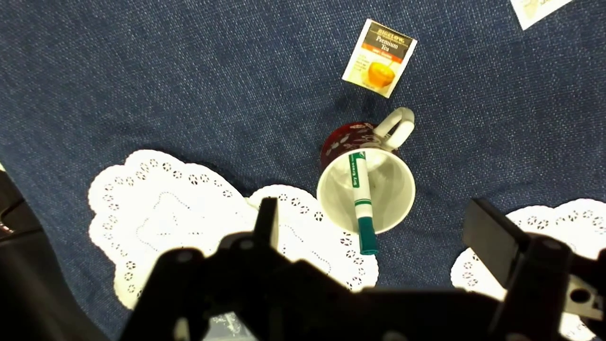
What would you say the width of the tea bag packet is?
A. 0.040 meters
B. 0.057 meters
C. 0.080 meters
B
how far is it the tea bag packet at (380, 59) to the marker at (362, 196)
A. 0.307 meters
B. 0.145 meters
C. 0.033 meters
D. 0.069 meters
B
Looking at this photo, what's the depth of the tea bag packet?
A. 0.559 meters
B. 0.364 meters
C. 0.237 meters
B
